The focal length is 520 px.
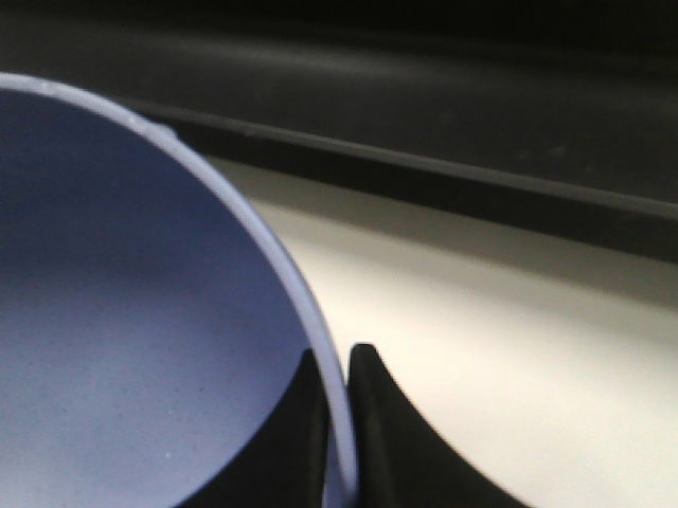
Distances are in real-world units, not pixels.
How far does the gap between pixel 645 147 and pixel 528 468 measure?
0.678 ft

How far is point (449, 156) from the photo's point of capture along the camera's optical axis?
0.302 m

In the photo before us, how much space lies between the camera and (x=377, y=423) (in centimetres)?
8.1

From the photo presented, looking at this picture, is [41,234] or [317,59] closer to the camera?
[41,234]

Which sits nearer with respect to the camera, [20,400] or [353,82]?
[20,400]

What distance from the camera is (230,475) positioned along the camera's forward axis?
68 mm

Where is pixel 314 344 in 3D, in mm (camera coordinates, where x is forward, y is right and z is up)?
(106, -6, -21)

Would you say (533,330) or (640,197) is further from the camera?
(533,330)

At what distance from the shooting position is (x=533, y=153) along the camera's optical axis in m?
0.292

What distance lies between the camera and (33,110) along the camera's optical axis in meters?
0.119

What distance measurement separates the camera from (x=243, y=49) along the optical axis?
0.364m

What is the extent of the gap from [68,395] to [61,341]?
1.6 centimetres

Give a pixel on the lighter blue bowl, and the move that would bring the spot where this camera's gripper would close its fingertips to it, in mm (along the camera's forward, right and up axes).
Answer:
[128,319], offset (37, -64, 9)

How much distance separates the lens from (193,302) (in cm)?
14.9

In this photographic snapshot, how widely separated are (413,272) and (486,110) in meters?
0.117

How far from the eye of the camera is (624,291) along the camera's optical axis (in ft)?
1.034

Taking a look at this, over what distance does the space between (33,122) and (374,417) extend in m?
0.104

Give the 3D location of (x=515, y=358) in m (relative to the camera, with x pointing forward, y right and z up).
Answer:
(0.336, 0.111, -0.074)
